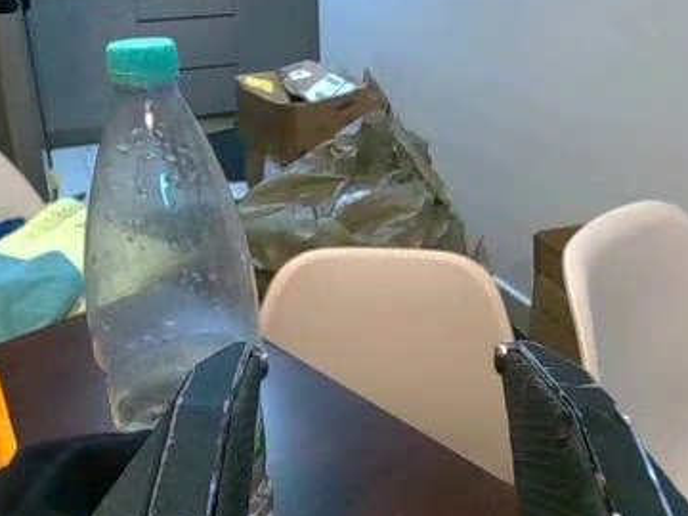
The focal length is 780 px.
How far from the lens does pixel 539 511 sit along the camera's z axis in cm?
9.3

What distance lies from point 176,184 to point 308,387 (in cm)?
27.9

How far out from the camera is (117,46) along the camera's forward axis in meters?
0.32

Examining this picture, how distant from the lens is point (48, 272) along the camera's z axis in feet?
3.35

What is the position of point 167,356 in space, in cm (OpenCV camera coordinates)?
(-7.4, 4.2, 32.9)

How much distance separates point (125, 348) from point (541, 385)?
25.9 cm

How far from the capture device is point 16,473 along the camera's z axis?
255mm

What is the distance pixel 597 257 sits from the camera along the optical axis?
683 mm

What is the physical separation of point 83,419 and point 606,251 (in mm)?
457

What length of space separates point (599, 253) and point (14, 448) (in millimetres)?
491

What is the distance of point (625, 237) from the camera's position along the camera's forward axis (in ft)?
2.34

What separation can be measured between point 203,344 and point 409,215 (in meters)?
1.33

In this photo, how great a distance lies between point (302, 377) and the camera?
1.902ft

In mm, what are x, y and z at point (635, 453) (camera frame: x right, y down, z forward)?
(31, 21, 82)

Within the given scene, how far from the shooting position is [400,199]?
167.1 centimetres

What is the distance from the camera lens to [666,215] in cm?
75.8

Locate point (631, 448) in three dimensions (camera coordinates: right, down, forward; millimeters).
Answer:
(30, 20, 83)
